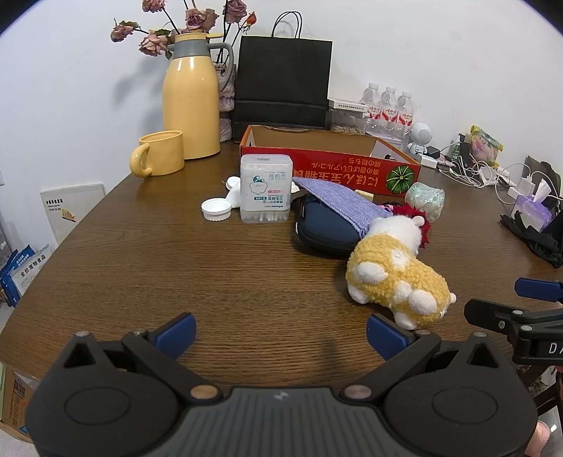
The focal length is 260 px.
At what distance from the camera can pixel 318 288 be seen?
24.9 cm

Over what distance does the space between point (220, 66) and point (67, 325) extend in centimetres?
66.8

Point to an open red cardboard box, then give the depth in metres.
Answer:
[331,165], 0.411 metres

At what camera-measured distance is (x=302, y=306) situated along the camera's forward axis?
22.9cm

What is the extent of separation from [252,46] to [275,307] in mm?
674

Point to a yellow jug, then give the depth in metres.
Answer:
(192, 95), 0.461 metres

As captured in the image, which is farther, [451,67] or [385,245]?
[451,67]

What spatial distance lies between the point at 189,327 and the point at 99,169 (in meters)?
0.991

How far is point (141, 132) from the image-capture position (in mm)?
729

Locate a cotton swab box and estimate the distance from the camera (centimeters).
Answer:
(266, 188), 30.6 centimeters

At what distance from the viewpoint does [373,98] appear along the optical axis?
0.682m

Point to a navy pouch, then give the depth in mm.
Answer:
[327, 225], 278 mm

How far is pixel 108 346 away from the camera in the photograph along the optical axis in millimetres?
80

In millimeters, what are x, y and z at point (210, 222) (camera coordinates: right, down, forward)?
(-94, -41, 331)

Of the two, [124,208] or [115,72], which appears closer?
[124,208]

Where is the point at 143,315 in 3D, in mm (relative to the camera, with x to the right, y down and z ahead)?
(-122, 54, 202)

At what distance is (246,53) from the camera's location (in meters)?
0.540

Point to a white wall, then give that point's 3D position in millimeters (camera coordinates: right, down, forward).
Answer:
(422,53), at (474, -677, 586)

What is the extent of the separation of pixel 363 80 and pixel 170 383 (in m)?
0.894

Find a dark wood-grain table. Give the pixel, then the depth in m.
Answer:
(176,267), 0.257 m

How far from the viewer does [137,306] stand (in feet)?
0.690

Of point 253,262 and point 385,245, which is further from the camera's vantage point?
point 253,262

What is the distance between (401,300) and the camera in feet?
0.643
